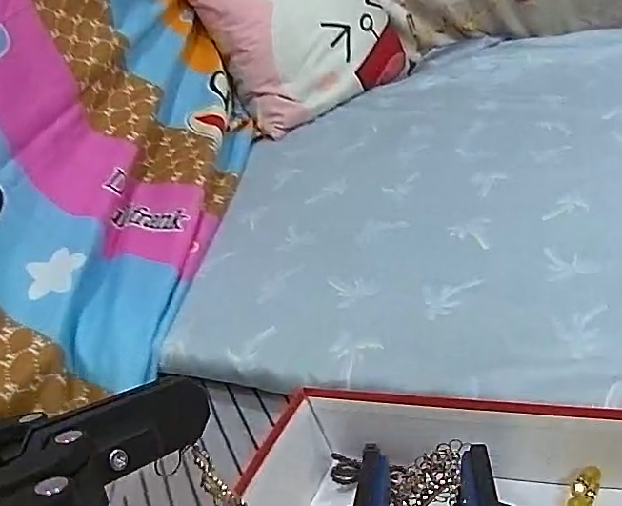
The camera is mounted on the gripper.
- the point at (20, 86) depth (centimeters): 58.2
- nearer to lens (the point at (551, 104) / the point at (300, 353)): point at (300, 353)
- the point at (20, 86) distance from the point at (300, 353) (centimeters): 44.0
- 3D dist the point at (70, 35) to the point at (371, 76) (centimeters): 50.6
